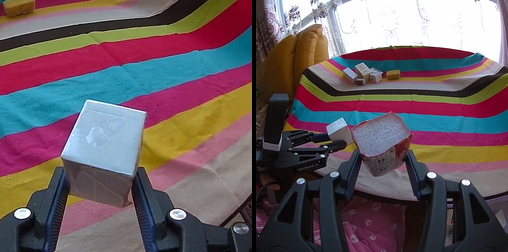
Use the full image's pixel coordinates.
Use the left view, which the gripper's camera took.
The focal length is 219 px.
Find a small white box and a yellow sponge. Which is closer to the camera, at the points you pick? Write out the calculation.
Small white box: pixel (104, 150), depth ≈ 9.0 cm
Yellow sponge: pixel (19, 6), depth ≈ 39.4 cm
Comparison: 9.0 < 39.4
Closer: small white box
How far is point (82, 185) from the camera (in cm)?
10.3
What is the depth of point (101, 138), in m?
0.09
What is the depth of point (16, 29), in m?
0.36
